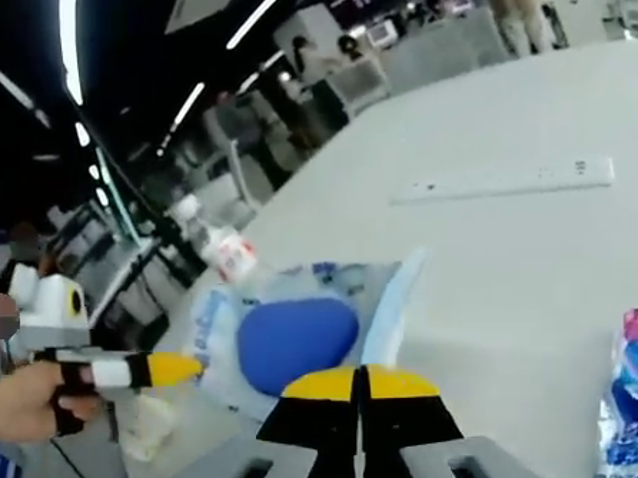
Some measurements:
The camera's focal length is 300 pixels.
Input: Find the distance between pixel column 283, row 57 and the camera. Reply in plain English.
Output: It's 144.2 inches away.
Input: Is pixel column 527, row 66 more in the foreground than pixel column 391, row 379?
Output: no
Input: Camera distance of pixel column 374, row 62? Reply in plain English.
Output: About 84.6 inches.
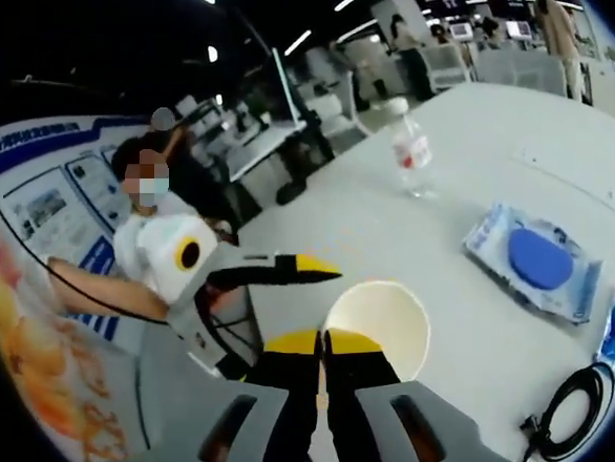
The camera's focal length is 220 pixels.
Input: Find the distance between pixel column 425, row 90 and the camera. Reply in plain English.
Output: It's 98.0 inches away.
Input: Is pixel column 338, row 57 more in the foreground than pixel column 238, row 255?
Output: no
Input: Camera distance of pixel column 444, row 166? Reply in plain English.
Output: About 15.0 inches.
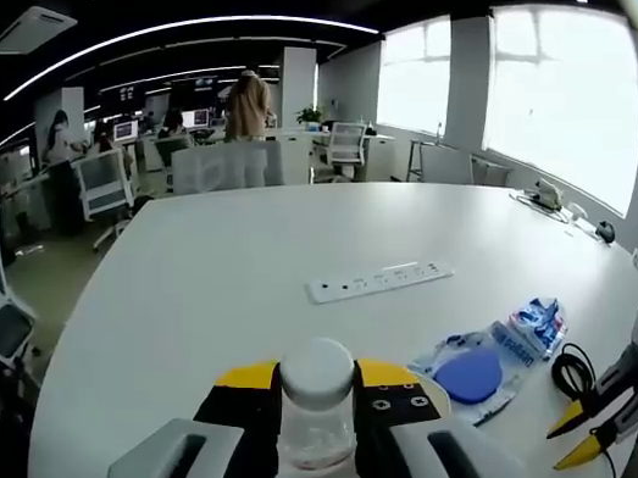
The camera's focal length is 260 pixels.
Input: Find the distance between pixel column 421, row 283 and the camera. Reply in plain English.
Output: It's 17.1 inches away.
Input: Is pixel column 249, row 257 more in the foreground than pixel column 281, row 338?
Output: no
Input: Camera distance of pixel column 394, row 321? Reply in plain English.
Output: About 13.8 inches.
